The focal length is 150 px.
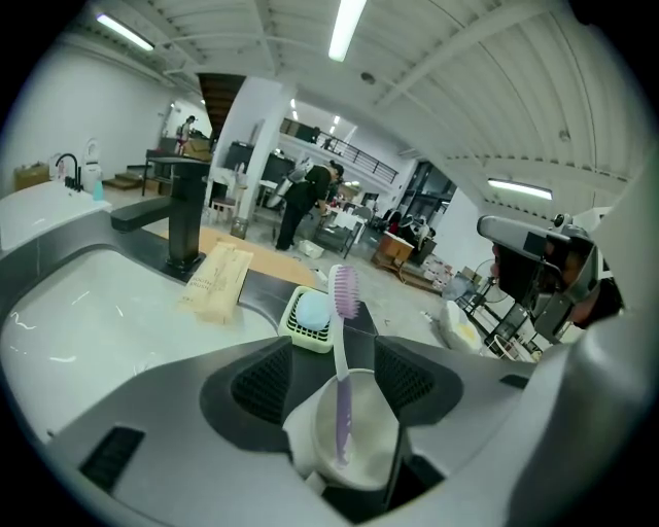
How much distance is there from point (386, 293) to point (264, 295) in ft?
7.676

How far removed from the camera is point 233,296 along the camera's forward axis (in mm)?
202

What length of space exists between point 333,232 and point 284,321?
2.952 meters

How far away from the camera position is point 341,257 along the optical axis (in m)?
2.915

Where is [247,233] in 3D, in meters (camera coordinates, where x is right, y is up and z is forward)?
(-1.307, 0.449, 2.230)

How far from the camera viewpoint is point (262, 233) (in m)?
2.442

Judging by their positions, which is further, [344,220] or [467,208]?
[467,208]

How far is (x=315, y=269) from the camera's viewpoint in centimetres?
205.9

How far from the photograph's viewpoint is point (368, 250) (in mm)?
3719

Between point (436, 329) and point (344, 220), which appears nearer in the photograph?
point (436, 329)

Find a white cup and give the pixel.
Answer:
(356, 452)

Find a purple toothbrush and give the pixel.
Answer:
[339,346]

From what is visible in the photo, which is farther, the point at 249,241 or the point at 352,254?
the point at 352,254

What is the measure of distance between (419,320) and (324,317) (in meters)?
2.283

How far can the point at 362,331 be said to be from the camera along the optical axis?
0.282 meters

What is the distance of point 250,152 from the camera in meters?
2.236

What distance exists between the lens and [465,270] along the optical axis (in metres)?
3.410

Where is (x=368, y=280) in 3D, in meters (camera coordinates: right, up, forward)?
(0.600, -0.308, 2.506)

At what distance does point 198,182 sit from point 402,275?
3577 mm
